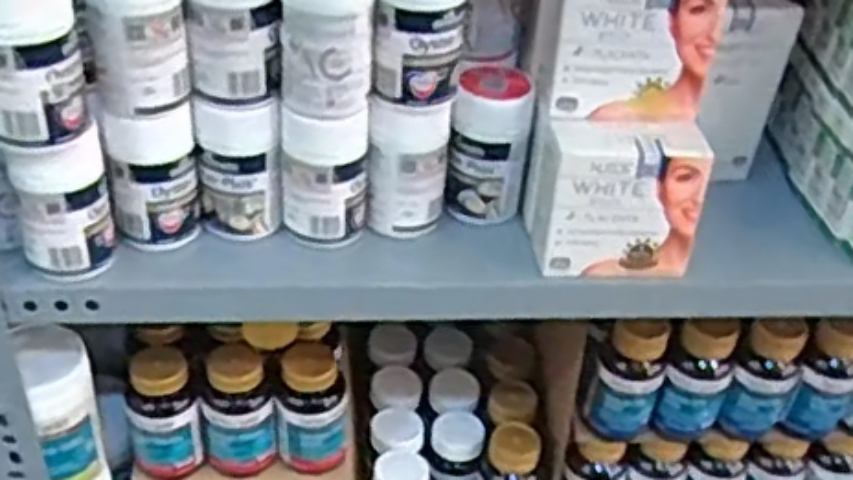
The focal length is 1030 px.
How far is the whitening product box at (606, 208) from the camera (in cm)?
63.6
